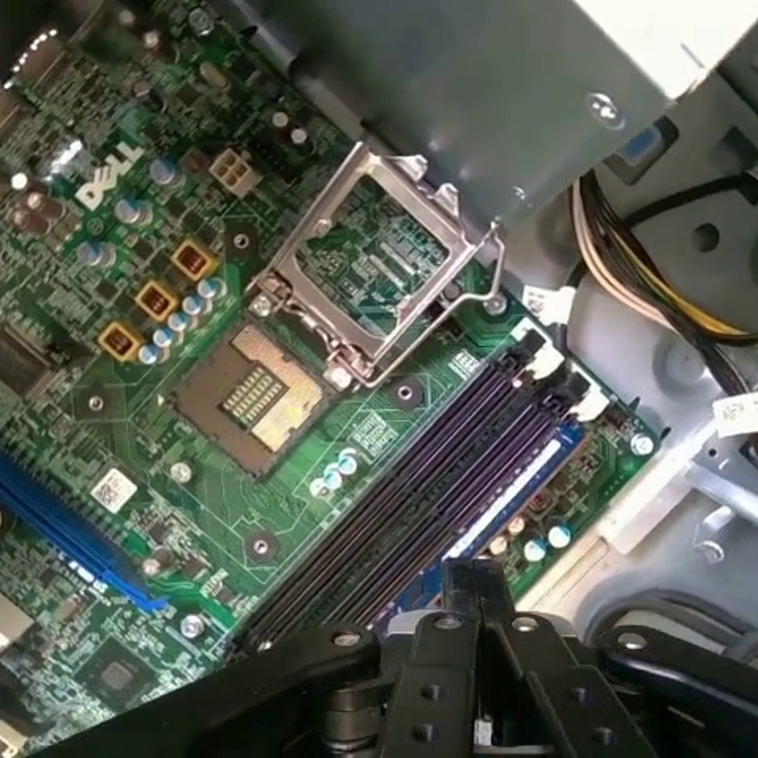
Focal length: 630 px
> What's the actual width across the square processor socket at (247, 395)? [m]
Around 0.04 metres, I'd say.
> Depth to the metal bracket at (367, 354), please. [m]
I'd estimate 0.21 metres.
